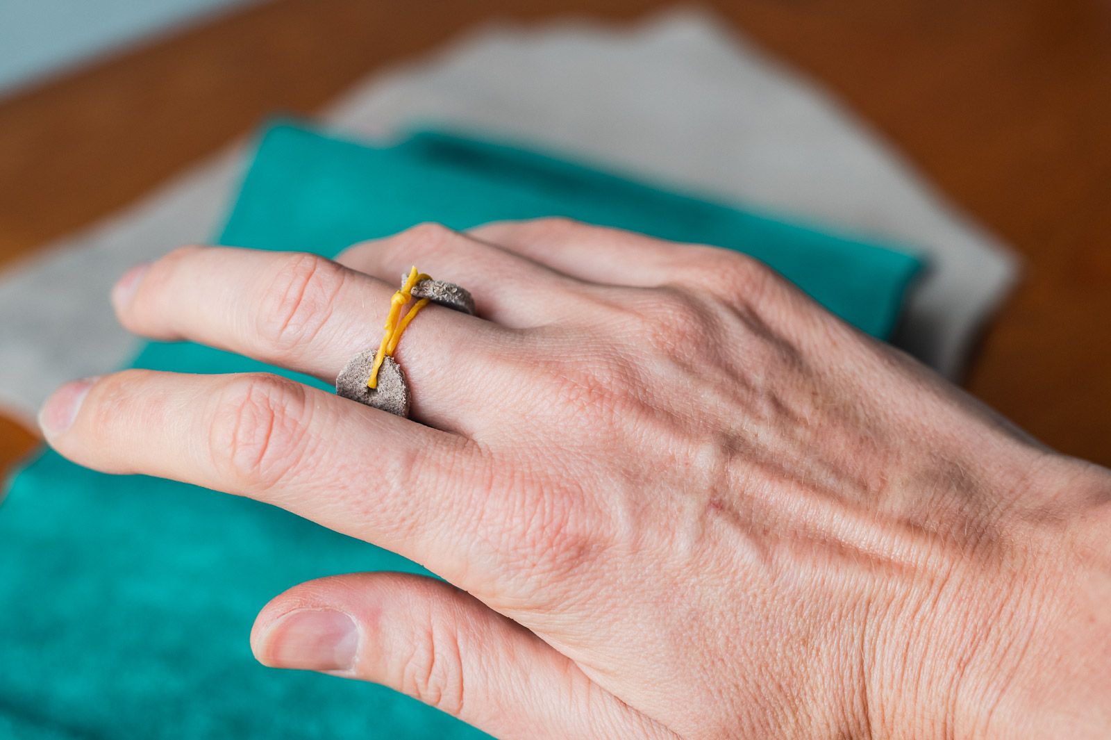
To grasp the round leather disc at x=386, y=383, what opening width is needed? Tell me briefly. Something like 1.2 cm.
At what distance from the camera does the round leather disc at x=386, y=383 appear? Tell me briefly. The depth is 21.7 cm.
